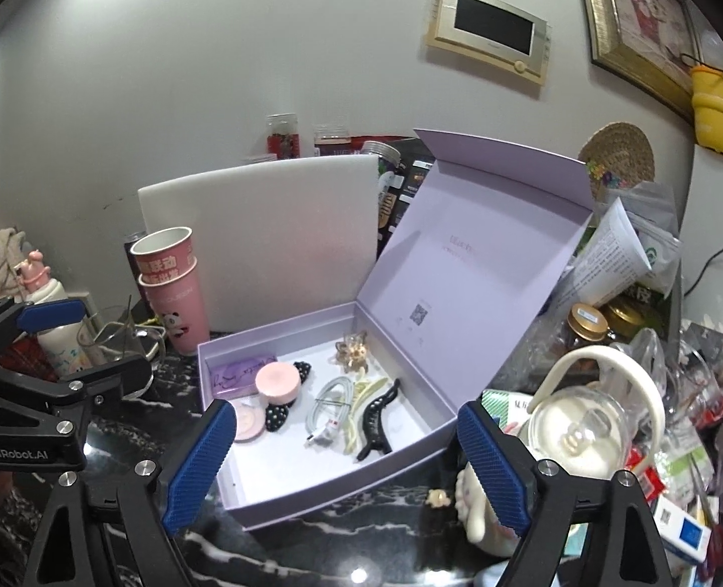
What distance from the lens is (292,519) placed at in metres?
0.221

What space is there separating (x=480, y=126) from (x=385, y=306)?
1.327ft

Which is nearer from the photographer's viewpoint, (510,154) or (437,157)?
(510,154)

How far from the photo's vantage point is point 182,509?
58mm

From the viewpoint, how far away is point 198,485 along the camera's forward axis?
70mm

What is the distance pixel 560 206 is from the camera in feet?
0.760

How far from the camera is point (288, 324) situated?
15.46 inches

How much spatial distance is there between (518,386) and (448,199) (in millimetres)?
220

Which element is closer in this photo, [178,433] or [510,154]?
[510,154]

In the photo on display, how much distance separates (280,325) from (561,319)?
357 mm

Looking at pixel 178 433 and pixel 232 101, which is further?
pixel 232 101

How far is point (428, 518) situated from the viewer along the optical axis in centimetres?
22.4

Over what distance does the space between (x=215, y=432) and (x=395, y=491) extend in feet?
0.760

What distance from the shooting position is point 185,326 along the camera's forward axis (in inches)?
14.68

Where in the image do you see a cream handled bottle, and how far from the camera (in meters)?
(584, 424), 0.133 meters

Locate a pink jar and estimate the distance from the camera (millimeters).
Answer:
(278, 384), 314 millimeters

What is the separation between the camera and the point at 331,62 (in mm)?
441

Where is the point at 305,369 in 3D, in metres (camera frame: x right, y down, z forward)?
(-0.068, 0.092, 0.363)

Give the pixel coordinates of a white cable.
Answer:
[331,404]

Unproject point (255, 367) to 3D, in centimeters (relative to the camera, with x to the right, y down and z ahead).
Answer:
(-13.1, 9.1, 36.0)

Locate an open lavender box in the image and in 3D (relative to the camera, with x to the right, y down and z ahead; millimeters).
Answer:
(333, 490), at (-22, 167, 224)
